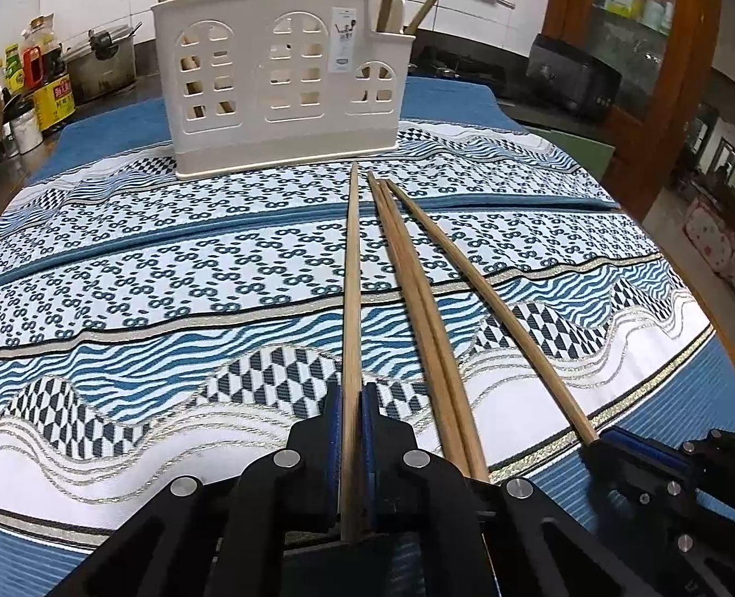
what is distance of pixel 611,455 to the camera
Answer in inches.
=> 4 in
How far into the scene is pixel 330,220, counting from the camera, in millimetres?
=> 203 mm
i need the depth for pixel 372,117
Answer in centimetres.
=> 24 cm
